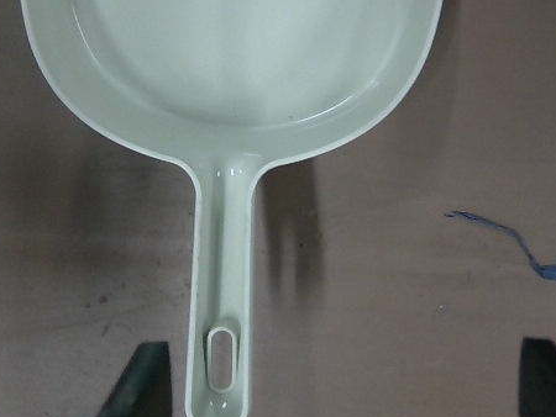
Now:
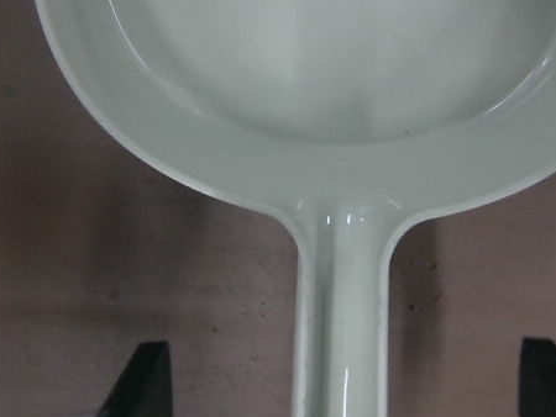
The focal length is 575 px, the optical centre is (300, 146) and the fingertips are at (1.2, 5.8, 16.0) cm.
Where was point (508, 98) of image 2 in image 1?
[360, 90]
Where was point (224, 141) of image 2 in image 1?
[158, 123]
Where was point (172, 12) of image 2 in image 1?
[123, 35]
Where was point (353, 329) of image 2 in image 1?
[232, 241]
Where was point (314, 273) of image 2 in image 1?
[209, 204]
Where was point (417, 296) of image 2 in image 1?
[304, 237]
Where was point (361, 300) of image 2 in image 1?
[238, 222]
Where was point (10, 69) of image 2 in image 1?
[10, 76]
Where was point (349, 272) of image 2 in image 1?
[232, 205]
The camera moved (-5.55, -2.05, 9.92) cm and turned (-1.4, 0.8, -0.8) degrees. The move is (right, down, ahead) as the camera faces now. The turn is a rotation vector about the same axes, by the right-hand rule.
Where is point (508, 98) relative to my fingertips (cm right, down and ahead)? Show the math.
In image 1: (360, 90)
Lens distortion: small
Corrected for the turn = (360, 90) rotated by (1.4, -0.8, 0.8) degrees = (353, 77)
Parallax in x = 353 − 508 = -155 px
Pixels from centre = 353 − 300 = 53 px
Depth = (focal length × move right − pixels from centre × move ahead) ÷ parallax = (575 × (-5.55) − 53 × 9.92) ÷ (-155) = (-3191.25 − 525.76) ÷ (-155) = -3717.01 ÷ (-155) = 24.0 cm
Right of the camera = (x − centre x) × depth ÷ focal length = (508 − 300) × 24.0 ÷ 575 = 8.7 cm
Down from the camera = (y − centre y) × depth ÷ focal length = (98 − 146) × 24.0 ÷ 575 = -2.0 cm
Offset = (right, down, depth) − fingertips = (8.7, -2.0, 24.0) − (1.2, 5.8, 16.0) = (7.5, -7.8, 8.0) cm
Would the fingertips close on that exact spot? no
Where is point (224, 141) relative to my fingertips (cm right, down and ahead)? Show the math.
In image 1: (158, 123)
Lens distortion: small
Corrected for the turn = (158, 123) rotated by (1.4, -0.8, 0.8) degrees = (150, 107)
Parallax in x = 150 − 224 = -74 px
Pixels from centre = 150 − 300 = -150 px
Depth = (focal length × move right − pixels from centre × move ahead) ÷ parallax = (575 × (-5.55) − (-150) × 9.92) ÷ (-74) = (-3191.25 − (-1488)) ÷ (-74) = -1703.25 ÷ (-74) = 23.0 cm
Right of the camera = (x − centre x) × depth ÷ focal length = (224 − 300) × 23.0 ÷ 575 = -3.0 cm
Down from the camera = (y − centre y) × depth ÷ focal length = (141 − 146) × 23.0 ÷ 575 = -0.2 cm
Offset = (right, down, depth) − fingertips = (-3.0, -0.2, 23.0) − (1.2, 5.8, 16.0) = (-4.2, -6.0, 7.0) cm
Would the fingertips close on that exact spot? no
